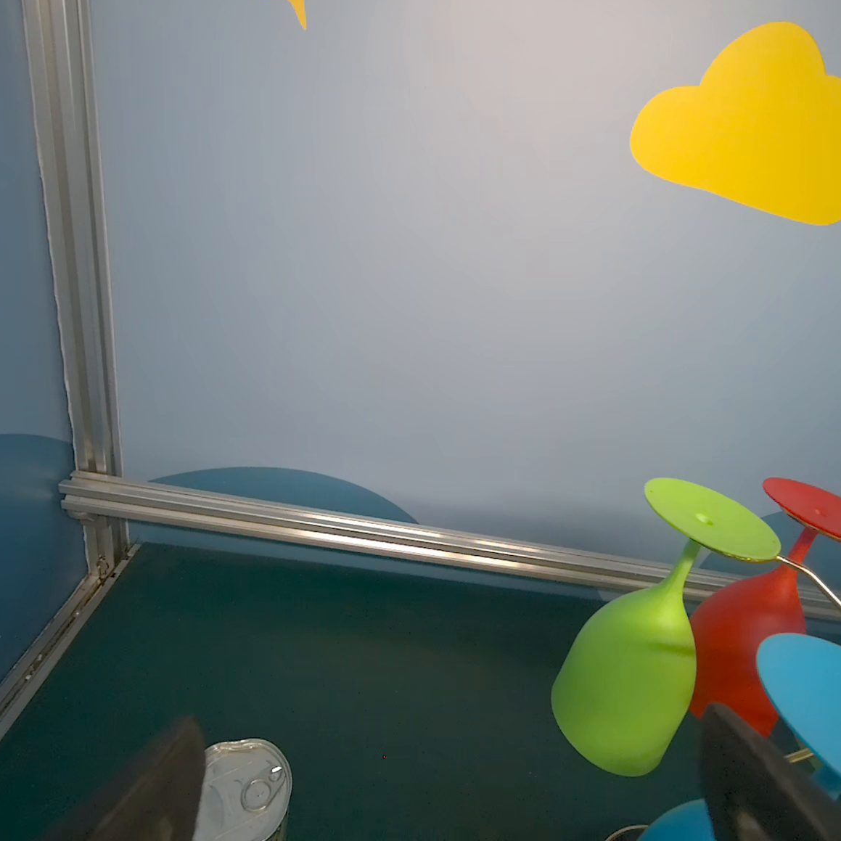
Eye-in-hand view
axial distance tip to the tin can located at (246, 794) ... 136 mm
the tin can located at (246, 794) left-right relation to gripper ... left
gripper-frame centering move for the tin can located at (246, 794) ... 129 mm left; 244 mm down
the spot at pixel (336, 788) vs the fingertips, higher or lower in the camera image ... lower
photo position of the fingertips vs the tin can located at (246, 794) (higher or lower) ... higher
